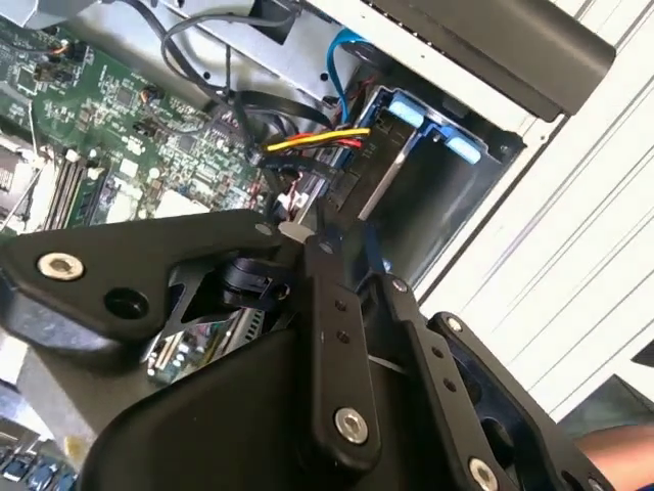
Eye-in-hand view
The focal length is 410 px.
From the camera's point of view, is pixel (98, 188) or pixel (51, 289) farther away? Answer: Pixel (98, 188).
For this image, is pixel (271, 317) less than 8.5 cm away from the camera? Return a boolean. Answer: False
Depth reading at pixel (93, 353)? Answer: 6.4 cm.
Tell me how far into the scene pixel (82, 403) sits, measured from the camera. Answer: 6.1 cm.
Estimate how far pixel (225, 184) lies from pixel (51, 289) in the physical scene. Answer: 29.2 cm.
